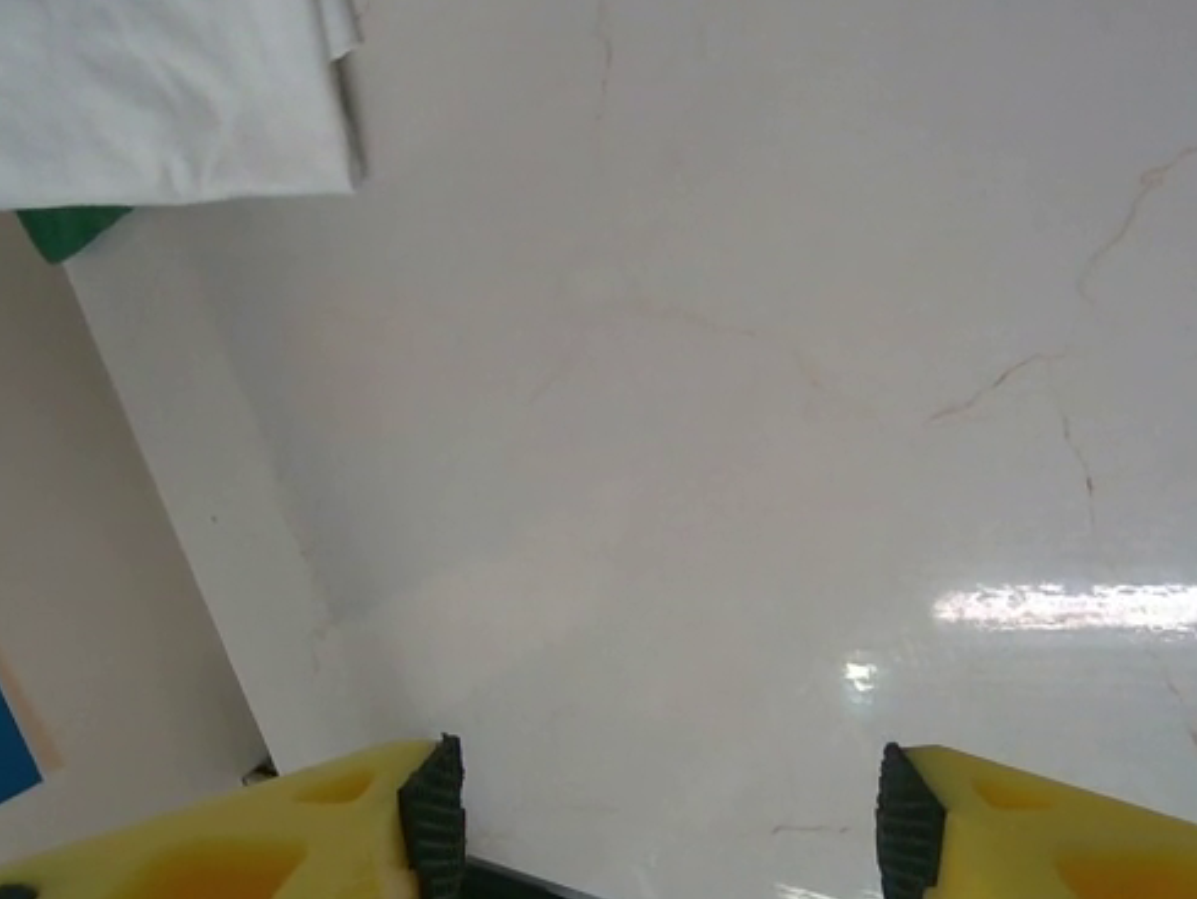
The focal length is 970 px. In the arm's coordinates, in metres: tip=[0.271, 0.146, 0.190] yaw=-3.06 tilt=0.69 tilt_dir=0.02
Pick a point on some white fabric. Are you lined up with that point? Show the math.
White fabric: at (155, 1)
Going straight down, the gripper lands at: (1170, 346)
Error right in the picture ≈ -0.400 m
Error up in the picture ≈ 0.073 m
Picture right, in the arm's axes = (cos(yaw), sin(yaw)) = (cos(-3.06), sin(-3.06)) = (-0.997, -0.082)
Picture up, in the arm's axes = (-sin(yaw), cos(yaw)) = (0.082, -0.997)
Move = error right × picture right + error up × picture up = -0.400 × (-0.997, -0.082) + 0.073 × (0.082, -0.997) = (0.405, -0.040) m
Goal = tip + move = (0.271, 0.146) + (0.405, -0.040) = (0.676, 0.106) m
Distance to move = √(0.405² + (-0.040)²) = 0.407 m
Lined up (within 0.02 m)? 0.407 ≥ 0.02, so no
